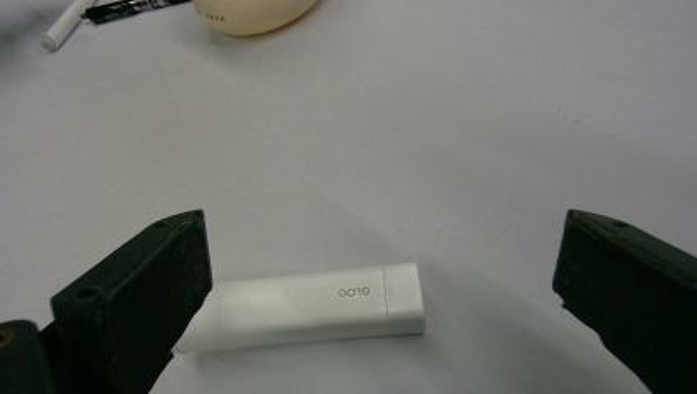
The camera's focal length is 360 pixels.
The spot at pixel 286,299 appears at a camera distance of 12.6 cm.
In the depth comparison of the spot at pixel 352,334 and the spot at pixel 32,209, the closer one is the spot at pixel 352,334.
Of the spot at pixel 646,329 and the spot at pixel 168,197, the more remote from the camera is the spot at pixel 168,197.
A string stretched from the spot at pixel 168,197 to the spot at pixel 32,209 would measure 9.1 cm.
